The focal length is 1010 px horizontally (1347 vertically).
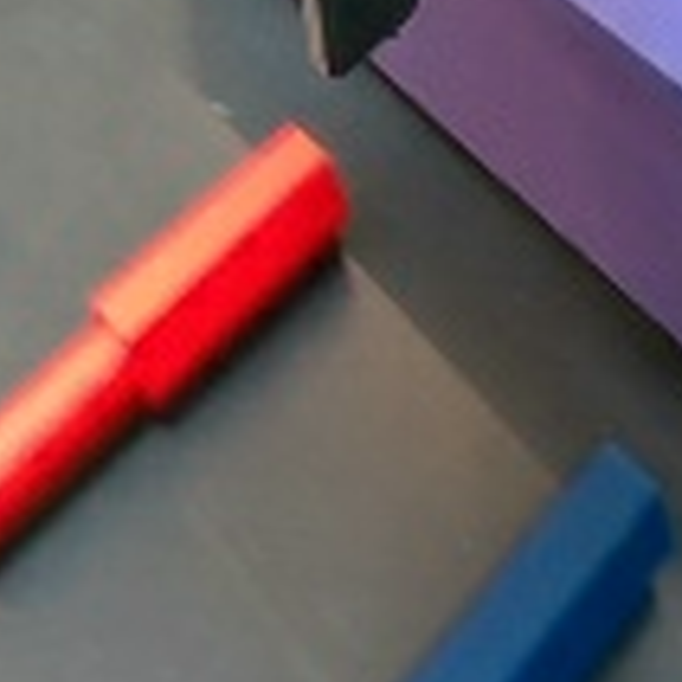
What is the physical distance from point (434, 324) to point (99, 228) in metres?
0.09

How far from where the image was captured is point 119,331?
21.3 centimetres

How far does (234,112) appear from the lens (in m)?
0.27

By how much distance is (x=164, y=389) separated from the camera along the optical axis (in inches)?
8.55

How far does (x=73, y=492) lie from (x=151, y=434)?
18 millimetres

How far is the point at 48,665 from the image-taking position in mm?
201

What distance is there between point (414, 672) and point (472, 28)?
107mm

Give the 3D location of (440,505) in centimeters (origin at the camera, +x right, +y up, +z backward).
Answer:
(2.1, -2.5, -20.6)

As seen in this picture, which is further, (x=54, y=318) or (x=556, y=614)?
(x=54, y=318)

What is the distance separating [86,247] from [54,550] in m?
0.06

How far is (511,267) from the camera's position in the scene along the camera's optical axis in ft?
0.77

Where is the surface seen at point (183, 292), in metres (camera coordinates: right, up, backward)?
(-0.032, 0.007, -0.217)

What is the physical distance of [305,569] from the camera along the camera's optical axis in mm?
203

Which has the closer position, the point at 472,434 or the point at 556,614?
the point at 556,614

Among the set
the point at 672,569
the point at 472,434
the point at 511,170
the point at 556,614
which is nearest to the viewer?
the point at 556,614

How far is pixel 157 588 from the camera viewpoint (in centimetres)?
20.6

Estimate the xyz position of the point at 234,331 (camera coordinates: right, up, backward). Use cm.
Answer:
(-2.3, 0.1, -22.7)

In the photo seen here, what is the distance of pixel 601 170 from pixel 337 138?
0.257 feet

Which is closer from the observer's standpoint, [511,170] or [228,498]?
[228,498]

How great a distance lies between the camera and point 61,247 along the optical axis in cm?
25.6

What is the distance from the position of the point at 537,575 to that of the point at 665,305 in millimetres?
63

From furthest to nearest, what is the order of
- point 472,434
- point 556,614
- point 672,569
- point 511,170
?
point 511,170
point 472,434
point 672,569
point 556,614

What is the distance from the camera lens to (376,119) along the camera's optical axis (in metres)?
0.26
